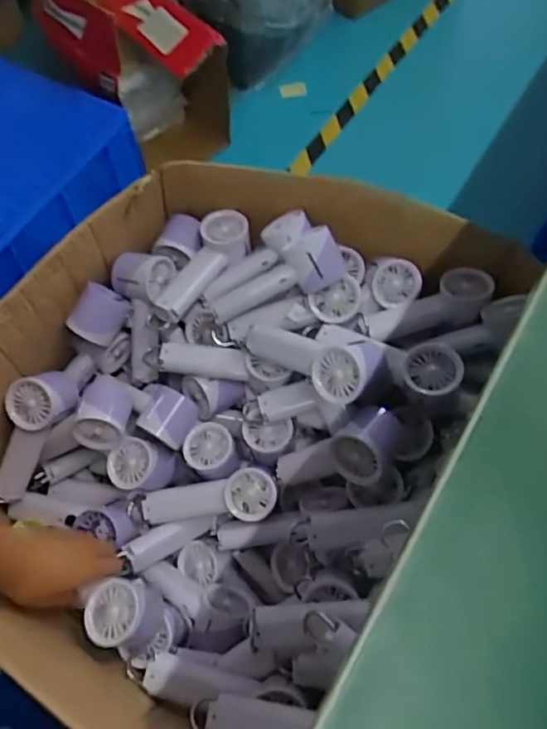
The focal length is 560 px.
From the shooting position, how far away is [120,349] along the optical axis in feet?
2.546

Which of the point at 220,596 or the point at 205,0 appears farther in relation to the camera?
the point at 205,0

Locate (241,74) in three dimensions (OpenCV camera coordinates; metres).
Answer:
(-0.083, -0.749, 1.436)

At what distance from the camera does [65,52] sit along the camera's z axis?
41.44 inches

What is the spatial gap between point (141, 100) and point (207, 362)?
2.707 feet

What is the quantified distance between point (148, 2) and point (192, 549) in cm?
101.5

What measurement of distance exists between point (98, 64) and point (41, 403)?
0.688 m

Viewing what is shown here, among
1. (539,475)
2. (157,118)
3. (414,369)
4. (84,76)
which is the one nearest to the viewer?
(539,475)

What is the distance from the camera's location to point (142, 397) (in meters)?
0.720

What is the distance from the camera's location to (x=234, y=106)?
128.7 cm

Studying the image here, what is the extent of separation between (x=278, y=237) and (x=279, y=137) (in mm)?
783

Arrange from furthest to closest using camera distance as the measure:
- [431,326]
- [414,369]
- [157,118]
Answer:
1. [157,118]
2. [431,326]
3. [414,369]

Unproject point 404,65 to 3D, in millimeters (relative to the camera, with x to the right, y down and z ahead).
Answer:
(335, -769, 1425)

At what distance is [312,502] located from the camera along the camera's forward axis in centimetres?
69.6

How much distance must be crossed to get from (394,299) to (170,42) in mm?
750

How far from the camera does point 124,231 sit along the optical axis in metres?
0.697

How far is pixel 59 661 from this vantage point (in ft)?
1.642

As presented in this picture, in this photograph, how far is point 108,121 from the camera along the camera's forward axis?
947 mm

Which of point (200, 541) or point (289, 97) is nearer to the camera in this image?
point (200, 541)

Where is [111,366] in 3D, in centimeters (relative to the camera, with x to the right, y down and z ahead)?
(-22.7, 0.3, 77.7)

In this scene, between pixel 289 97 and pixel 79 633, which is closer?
pixel 79 633

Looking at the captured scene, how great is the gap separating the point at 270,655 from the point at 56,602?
0.765 ft

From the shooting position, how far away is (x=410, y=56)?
1.413m
